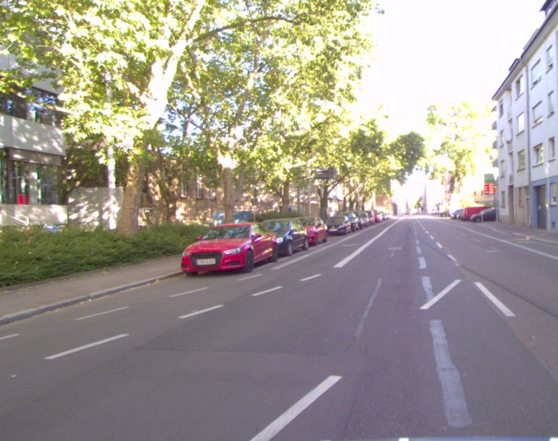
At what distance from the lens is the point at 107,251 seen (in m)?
15.1

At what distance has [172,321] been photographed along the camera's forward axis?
27.2ft

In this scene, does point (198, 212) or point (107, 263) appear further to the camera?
point (198, 212)

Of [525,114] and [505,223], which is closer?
[525,114]

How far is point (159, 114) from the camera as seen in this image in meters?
16.7

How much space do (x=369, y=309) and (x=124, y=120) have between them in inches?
403

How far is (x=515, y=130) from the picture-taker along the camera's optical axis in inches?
1293

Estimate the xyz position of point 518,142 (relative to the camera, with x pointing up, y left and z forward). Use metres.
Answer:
(6.17, -18.94, 31.77)

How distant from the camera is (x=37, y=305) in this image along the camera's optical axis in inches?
415

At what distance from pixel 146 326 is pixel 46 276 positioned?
220 inches

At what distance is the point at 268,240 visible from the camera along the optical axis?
15206 millimetres

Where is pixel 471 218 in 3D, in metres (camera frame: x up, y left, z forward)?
(0.20, -23.30, 50.26)

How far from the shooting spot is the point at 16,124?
29476mm

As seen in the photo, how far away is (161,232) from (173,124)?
76.5 feet

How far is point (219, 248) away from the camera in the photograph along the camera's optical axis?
1305 cm

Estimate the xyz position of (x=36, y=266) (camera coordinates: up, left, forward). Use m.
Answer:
(-1.08, 5.45, 12.86)

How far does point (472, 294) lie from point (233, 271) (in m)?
6.61

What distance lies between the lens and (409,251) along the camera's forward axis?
17.2 meters

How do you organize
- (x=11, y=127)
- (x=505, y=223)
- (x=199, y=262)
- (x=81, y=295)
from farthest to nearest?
(x=505, y=223)
(x=11, y=127)
(x=199, y=262)
(x=81, y=295)

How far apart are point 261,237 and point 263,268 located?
4.36ft

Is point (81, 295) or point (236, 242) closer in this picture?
point (81, 295)

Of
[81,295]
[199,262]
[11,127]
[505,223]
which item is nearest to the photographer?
[81,295]

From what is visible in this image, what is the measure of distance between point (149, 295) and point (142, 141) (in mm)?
6763
